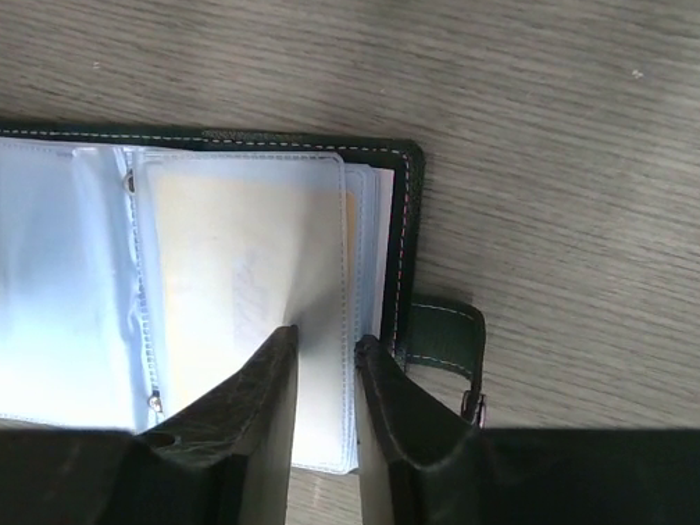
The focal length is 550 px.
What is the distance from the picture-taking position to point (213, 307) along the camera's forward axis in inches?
6.02

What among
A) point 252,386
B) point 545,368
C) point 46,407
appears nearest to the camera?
point 252,386

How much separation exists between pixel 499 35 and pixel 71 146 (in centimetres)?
11.6

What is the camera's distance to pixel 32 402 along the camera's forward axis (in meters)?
0.181

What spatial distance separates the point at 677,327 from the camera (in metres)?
0.139

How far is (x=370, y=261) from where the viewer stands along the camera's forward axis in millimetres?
142

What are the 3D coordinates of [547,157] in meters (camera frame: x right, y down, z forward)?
(0.047, -0.025, 0.131)

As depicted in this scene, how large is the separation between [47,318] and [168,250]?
0.052 metres

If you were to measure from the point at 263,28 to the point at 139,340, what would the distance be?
0.097 meters

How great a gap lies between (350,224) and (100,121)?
0.076 metres

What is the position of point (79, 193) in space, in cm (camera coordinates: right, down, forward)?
(-7.7, -2.0, 15.3)

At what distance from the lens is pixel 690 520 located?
0.103ft

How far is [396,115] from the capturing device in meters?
0.134

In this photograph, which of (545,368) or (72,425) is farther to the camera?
(72,425)

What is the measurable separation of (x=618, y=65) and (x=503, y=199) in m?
0.038

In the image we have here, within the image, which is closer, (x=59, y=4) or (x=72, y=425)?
(x=59, y=4)

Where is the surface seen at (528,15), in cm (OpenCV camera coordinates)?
(3.9, -5.4, 12.2)

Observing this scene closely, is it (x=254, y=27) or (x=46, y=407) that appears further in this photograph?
(x=46, y=407)

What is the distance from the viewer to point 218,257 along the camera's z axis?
0.148 metres

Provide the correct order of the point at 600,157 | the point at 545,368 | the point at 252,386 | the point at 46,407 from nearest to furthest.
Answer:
1. the point at 252,386
2. the point at 600,157
3. the point at 545,368
4. the point at 46,407

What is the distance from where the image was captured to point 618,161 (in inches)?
5.04

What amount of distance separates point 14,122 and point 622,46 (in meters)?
0.159

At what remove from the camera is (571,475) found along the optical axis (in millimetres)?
33
